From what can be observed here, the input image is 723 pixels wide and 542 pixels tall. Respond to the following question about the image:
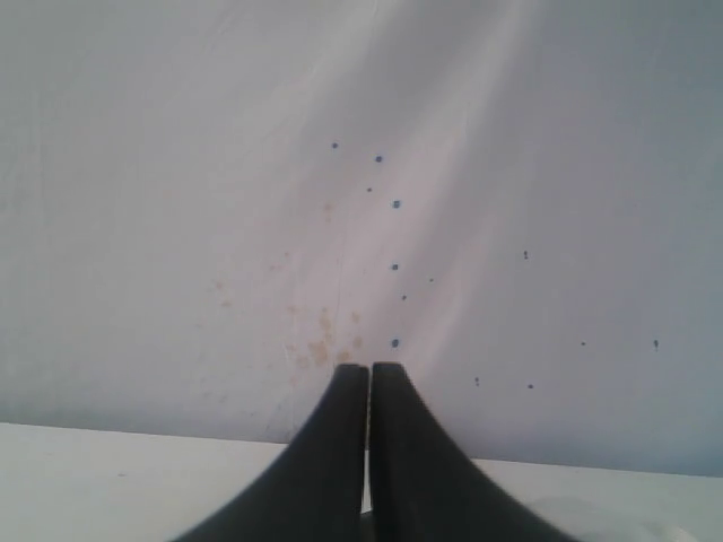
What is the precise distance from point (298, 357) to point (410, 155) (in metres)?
0.301

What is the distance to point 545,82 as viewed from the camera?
2.216 ft

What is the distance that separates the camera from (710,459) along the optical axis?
76.5 centimetres

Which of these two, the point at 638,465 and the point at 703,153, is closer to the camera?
the point at 703,153

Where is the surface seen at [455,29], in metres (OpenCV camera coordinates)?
(0.114, -0.255, 0.660)

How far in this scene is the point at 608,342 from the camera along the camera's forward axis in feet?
2.430

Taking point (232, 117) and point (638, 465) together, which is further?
point (638, 465)

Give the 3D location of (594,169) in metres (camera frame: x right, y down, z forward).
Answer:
(0.293, -0.095, 0.698)

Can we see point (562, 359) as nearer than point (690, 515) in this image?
No

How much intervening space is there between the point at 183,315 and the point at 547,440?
1.689 feet

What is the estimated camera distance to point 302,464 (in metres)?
0.077

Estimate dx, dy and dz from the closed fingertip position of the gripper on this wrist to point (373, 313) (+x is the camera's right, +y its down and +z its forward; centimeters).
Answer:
(1.7, 5.7, 61.1)

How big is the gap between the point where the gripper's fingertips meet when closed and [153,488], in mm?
584

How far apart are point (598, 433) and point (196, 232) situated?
59.8 centimetres

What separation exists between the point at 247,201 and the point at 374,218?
162 millimetres

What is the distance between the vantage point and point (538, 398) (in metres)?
0.750

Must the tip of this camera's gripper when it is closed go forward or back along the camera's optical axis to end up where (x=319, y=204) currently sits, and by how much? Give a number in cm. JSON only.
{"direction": "forward", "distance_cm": 58.5}

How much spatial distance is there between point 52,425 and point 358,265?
0.458 meters

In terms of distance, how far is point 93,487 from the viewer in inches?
23.63

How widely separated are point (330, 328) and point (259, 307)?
0.097m

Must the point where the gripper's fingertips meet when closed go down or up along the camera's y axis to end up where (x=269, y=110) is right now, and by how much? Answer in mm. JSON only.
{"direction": "up", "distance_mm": 198}

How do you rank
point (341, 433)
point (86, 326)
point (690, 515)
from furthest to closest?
point (86, 326) → point (690, 515) → point (341, 433)

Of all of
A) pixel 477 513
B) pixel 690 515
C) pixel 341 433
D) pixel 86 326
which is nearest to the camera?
pixel 477 513

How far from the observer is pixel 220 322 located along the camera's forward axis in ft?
2.382

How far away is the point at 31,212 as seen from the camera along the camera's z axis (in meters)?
0.698

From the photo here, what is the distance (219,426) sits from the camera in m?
0.749

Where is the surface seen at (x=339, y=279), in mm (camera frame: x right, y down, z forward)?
(-26, 43, 723)
